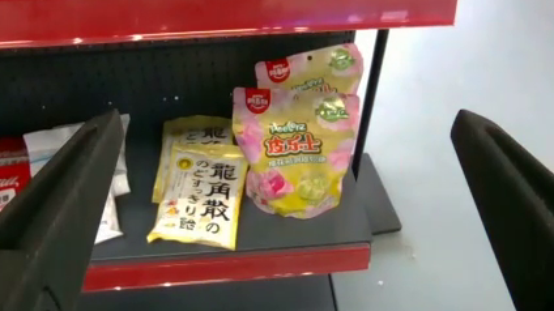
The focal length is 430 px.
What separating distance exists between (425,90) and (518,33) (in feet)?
2.052

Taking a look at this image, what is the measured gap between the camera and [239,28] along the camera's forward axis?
0.329 m

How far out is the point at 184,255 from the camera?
24.32 inches

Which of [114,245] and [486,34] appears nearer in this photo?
[114,245]

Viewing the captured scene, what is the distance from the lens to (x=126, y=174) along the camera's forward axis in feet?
2.351

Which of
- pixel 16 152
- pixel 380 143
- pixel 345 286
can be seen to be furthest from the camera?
pixel 380 143

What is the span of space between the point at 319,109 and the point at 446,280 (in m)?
0.800

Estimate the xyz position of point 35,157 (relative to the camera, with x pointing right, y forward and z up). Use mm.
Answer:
(-395, 677, -4)

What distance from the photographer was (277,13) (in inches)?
12.97

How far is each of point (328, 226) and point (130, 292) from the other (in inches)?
22.58

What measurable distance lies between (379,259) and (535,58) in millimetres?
1213

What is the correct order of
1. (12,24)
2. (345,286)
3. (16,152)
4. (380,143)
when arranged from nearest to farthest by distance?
(12,24) → (16,152) → (345,286) → (380,143)

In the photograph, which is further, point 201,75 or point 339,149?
point 201,75

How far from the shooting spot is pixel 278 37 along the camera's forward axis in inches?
27.68

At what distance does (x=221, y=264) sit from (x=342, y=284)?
1.933ft

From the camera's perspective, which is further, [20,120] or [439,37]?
[439,37]

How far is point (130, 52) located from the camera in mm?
691

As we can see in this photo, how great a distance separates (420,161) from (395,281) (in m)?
0.446

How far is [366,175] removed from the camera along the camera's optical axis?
4.375 ft

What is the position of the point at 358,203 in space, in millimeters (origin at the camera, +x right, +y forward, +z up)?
(129, 693, -76)

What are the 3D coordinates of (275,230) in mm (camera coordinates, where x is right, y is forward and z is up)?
(-4, 652, -114)

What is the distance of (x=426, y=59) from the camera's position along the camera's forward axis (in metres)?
1.753

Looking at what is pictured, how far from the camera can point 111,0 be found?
1.018ft
